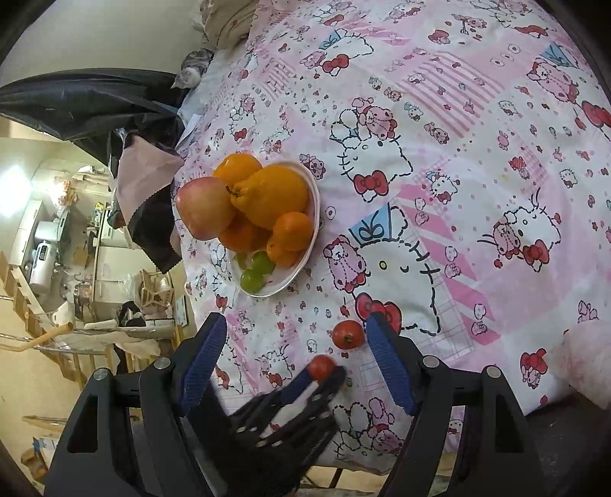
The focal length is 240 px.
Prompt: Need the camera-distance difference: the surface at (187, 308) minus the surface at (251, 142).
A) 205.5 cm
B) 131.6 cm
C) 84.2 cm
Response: B

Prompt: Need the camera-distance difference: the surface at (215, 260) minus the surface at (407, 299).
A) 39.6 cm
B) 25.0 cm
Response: B

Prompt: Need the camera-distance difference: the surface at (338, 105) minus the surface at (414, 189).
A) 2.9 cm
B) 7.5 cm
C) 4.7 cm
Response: B

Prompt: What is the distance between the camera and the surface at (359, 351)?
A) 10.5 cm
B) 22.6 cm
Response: B

